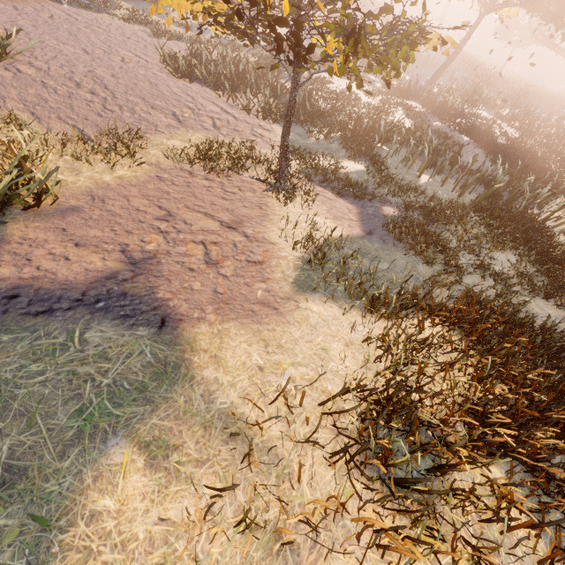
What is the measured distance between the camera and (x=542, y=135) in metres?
23.1

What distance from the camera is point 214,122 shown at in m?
9.87

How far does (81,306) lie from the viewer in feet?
11.7

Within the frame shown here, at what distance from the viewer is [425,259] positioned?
20.5ft

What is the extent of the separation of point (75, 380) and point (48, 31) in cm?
1523

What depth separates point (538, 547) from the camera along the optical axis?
2.71m

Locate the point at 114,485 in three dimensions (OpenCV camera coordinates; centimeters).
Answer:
(-136, 164, 228)

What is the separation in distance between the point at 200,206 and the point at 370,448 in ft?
18.2

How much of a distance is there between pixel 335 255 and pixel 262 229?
1629 millimetres

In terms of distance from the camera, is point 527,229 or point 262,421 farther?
point 527,229

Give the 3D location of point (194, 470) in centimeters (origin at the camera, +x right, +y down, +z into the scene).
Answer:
(-77, 164, 246)

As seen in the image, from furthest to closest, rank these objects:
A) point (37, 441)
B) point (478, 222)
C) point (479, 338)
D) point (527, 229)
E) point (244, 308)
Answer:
point (527, 229) > point (478, 222) > point (479, 338) > point (244, 308) > point (37, 441)

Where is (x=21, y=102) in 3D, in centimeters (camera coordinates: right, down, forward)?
(-682, -470, 739)

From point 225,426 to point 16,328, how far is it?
2604mm

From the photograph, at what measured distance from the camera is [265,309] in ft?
13.7

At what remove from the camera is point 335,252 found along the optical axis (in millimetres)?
5879

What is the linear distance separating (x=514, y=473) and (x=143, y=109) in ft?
39.3

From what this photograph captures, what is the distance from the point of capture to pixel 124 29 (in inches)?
551

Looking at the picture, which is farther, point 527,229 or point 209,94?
point 209,94

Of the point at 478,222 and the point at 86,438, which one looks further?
the point at 478,222

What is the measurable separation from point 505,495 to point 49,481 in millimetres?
4102

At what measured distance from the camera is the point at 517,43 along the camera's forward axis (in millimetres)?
42406

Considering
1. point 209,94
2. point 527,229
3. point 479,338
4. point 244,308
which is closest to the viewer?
point 244,308
